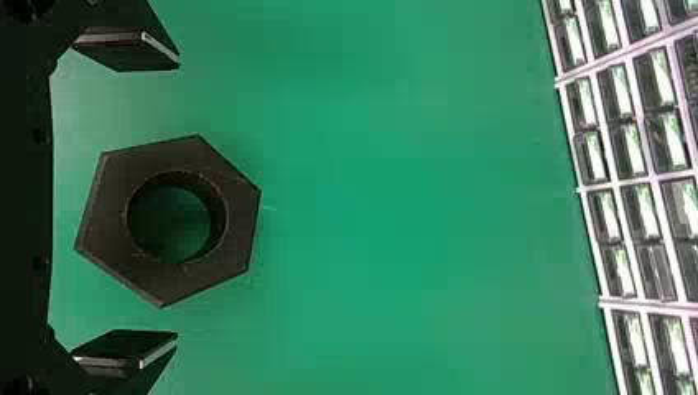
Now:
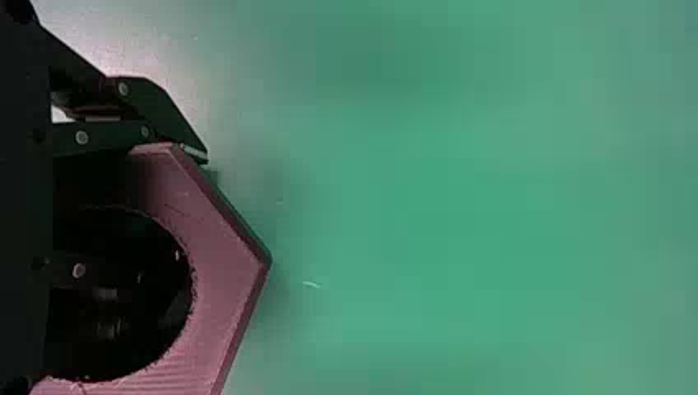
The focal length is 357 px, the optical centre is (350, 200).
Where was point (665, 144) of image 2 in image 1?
[476, 114]
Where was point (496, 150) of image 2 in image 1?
[373, 120]
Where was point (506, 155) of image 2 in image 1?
[380, 123]
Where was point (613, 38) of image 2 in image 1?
[442, 46]
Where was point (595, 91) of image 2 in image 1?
[432, 81]
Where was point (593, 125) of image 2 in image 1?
[433, 103]
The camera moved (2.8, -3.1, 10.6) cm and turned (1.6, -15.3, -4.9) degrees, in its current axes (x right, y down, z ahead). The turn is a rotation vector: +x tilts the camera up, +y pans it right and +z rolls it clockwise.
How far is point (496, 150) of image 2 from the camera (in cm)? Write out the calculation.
Same point in image 1: (373, 120)
Lens distortion: small
With the camera's turn undone = (373, 120) rotated by (-1.6, 15.3, 4.9) degrees = (479, 133)
Shift in x = 479 - 496 = -17 px
Pixels from centre = 479 - 350 = 129 px
Depth = (focal length * move right - pixels from centre * move ahead) / shift = (357 * 2.8 - 129 * 10.6) / (-17) = (999.6 - 1367.4) / (-17) = -367.8 / (-17) = 21.6 cm
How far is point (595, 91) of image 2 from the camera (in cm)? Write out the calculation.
Same point in image 1: (432, 81)
Lens distortion: small
With the camera's turn undone = (432, 81) rotated by (-1.6, 15.3, 4.9) degrees = (551, 92)
Shift in x = 551 - 595 = -44 px
Pixels from centre = 551 - 350 = 201 px
Depth = (focal length * move right - pixels from centre * move ahead) / shift = (357 * 2.8 - 201 * 10.6) / (-44) = (999.6 - 2130.6) / (-44) = -1131 / (-44) = 25.7 cm
